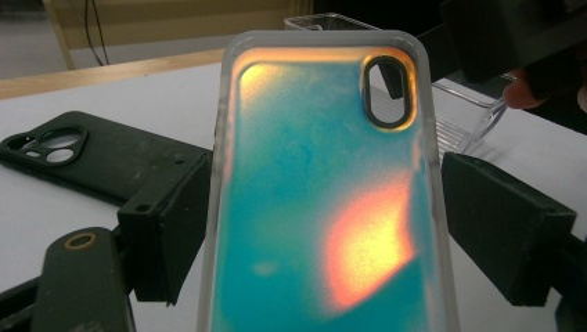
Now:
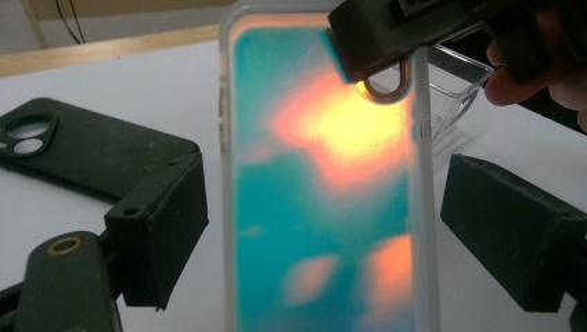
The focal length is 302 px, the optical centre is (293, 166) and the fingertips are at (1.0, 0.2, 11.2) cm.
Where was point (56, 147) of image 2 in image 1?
[85, 157]
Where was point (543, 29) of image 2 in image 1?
out of view
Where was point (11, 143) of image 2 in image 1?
[44, 152]
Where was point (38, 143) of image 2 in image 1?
[69, 153]
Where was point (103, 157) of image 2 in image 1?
[130, 166]
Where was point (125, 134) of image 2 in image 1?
[152, 146]
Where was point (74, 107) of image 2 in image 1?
[104, 119]
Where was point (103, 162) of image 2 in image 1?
[130, 171]
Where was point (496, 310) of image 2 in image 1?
out of view
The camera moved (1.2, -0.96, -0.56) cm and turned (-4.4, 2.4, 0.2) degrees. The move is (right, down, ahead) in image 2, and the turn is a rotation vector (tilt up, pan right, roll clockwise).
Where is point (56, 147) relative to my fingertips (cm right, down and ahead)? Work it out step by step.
Same point in image 1: (85, 157)
Lens distortion: small
Without the rotation = (85, 157) rotated by (4.4, -2.4, -0.2) degrees = (65, 134)
Shift in y = 134 - 147 = -13 px
Pixels from centre = 134 - 166 = -32 px
Depth = (focal length * move down - pixels from centre * move ahead) / shift = (302 * (-0.96) - (-32) * (-0.56)) / (-13) = (-289.92 - 17.92) / (-13) = -307.84 / (-13) = 23.7 cm
Right of the camera ~ -18.9 cm
Down from the camera ~ -1.5 cm
Offset = (right, down, depth) - fingertips = (-18.9, -1.5, 23.7) - (1.0, 0.2, 11.2) = (-19.9, -1.7, 12.5) cm
Between the fingers? no
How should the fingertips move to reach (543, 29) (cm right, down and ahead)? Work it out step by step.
Same point in image 1: out of view, so can't triangulate
Estimated depth ~ 14.0 cm
Right of the camera = (x - centre x) * depth / focal length = (543 - 293) * 14.0 / 302 = 11.6 cm
Down from the camera = (y - centre y) * depth / focal length = (29 - 166) * 14.0 / 302 = -6.4 cm
Offset = (right, down, depth) - fingertips = (11.6, -6.4, 14.0) - (1.0, 0.2, 11.2) = (10.6, -6.6, 2.8) cm
Between the fingers? no
